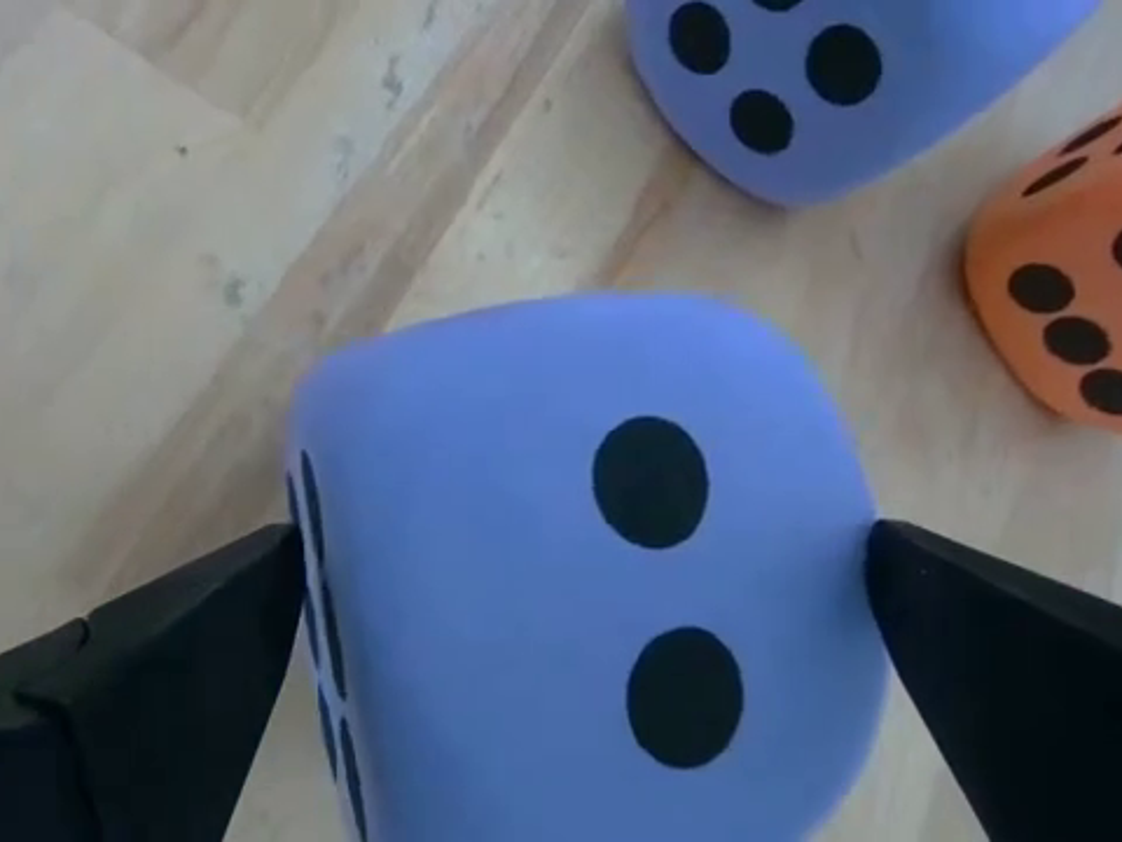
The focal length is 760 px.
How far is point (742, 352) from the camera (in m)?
0.11
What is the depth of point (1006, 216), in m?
0.22
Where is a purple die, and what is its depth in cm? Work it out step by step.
Position in the image: (585, 511)
Edge pixels: (318, 598), (863, 553)
Apparent span = √((863 - 318)² + (598 - 553)²) = 547 px
Real span ≈ 7.7 cm
Depth = focal length · real span / apparent span = 760 · 7.7 / 547 = 10.7 cm
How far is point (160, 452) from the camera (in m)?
0.15
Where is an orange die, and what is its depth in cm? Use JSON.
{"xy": [1109, 237], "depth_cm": 18.9}
